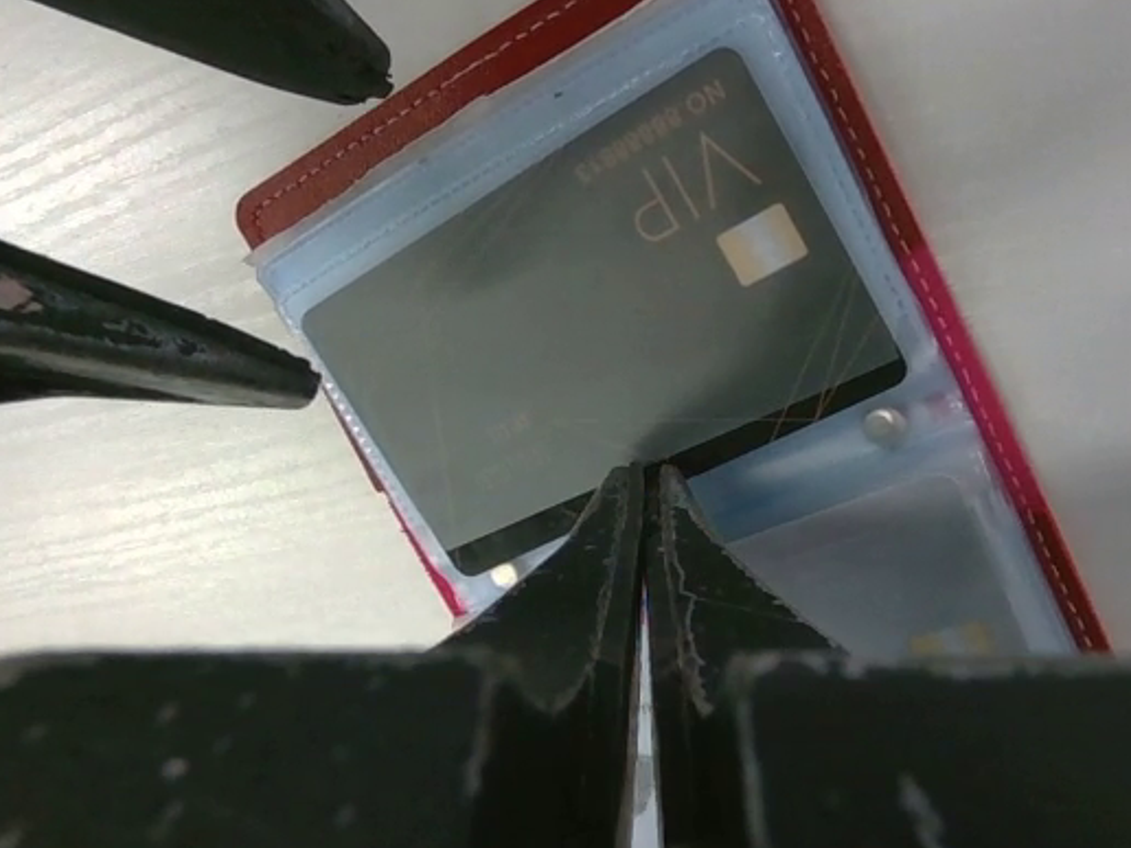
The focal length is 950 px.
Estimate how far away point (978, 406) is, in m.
0.14
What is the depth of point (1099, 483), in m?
0.14
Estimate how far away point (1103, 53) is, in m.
0.13
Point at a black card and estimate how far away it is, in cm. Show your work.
Location: (627, 316)
Endpoints: (512, 177), (689, 472)
Size in pixels = sqrt((689 - 512)**2 + (472 - 177)**2) = 344 px
Real size ~ 5.3 cm
Distance = focal length * real size / size in pixels = 950 * 5.3 / 344 = 14.6 cm
